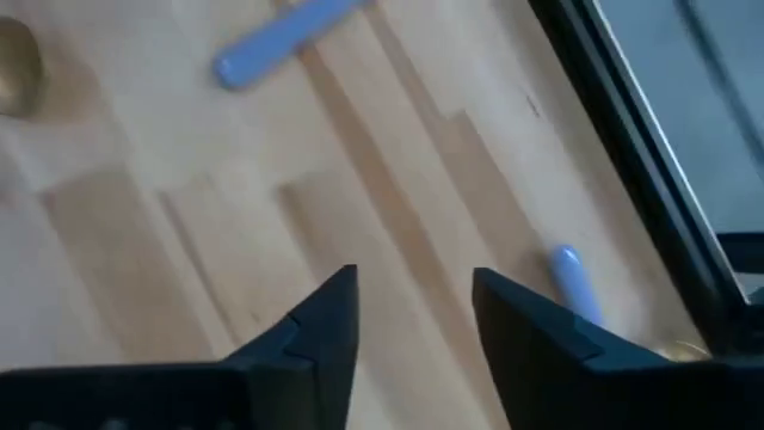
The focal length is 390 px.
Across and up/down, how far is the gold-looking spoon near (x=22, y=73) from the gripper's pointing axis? Go 6.6 in to the left and 2.2 in up.
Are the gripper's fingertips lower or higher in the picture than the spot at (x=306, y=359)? The gripper's fingertips are higher in the picture.
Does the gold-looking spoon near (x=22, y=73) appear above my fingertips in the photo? Yes.
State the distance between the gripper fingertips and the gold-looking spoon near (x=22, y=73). My estimate: 7.6 in.
